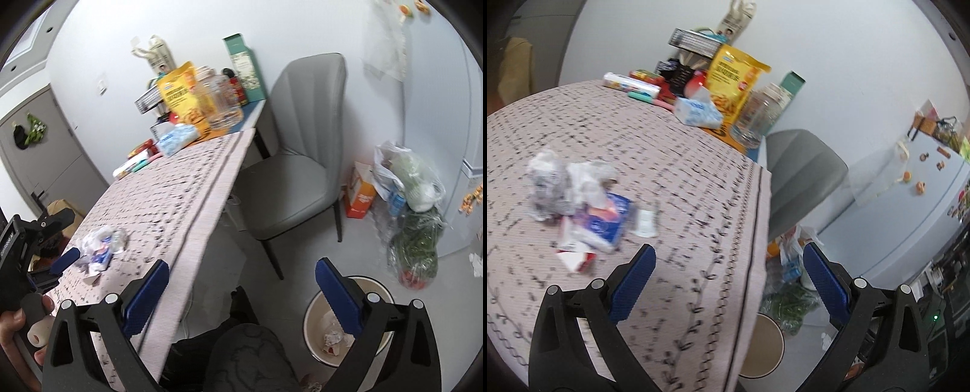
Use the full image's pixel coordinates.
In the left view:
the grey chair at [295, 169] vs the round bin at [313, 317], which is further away grey chair
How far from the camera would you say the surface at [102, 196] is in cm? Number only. 65
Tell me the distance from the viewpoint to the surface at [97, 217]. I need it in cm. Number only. 49
